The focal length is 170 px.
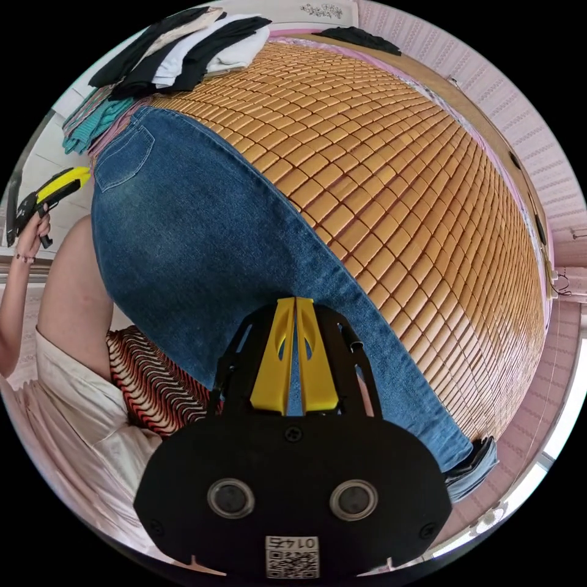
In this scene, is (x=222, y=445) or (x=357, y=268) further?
(x=357, y=268)

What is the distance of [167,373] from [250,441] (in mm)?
367

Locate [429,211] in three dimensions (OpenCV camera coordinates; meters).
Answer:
(0.214, -0.135, 0.194)

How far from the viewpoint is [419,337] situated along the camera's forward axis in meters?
0.194

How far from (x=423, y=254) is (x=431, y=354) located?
14.4 cm

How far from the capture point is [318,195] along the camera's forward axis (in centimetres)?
18.7

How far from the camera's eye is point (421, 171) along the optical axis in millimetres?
192

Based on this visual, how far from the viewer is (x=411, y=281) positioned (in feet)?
0.633

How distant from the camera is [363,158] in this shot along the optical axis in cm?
18.9

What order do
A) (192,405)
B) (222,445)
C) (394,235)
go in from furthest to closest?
(192,405)
(394,235)
(222,445)

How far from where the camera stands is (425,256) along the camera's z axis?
192mm

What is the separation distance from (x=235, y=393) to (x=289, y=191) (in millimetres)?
211

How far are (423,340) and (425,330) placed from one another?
1.4cm

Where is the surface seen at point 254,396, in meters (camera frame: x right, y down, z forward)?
(-0.015, 0.039, 0.061)

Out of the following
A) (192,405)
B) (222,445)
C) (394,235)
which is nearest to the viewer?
(222,445)

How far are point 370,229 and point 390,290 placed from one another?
79 millimetres

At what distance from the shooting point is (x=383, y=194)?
19.1 cm

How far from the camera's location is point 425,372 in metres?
0.193

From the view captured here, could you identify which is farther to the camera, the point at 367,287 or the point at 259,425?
the point at 367,287

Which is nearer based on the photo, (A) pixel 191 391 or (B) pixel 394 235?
(B) pixel 394 235

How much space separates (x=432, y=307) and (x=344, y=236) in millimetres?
160

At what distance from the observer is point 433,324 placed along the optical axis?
7.59 inches

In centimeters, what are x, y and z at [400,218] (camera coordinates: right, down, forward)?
(15.0, -10.9, 19.2)
